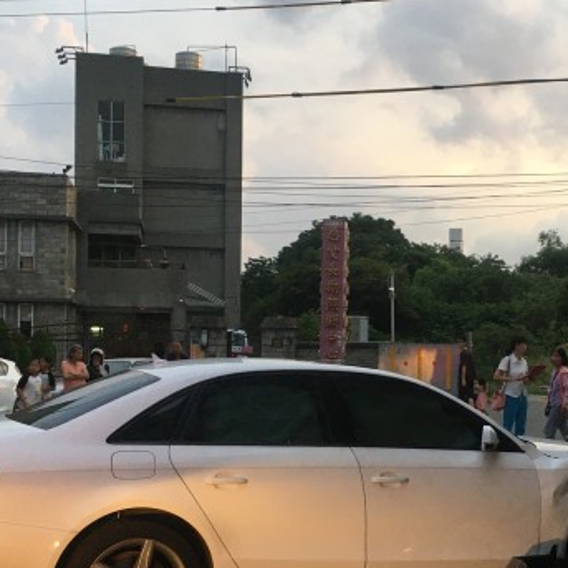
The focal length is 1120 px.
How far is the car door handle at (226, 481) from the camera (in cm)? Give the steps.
Edge pixels: (208, 482), (248, 478)
Actual size ~ 20.7 cm
Size in pixels = sqrt((248 - 208)**2 + (482 - 478)**2) = 40 px
Depth = focal length * actual size / size in pixels = 1120 * 20.7 / 40 = 579.6 cm
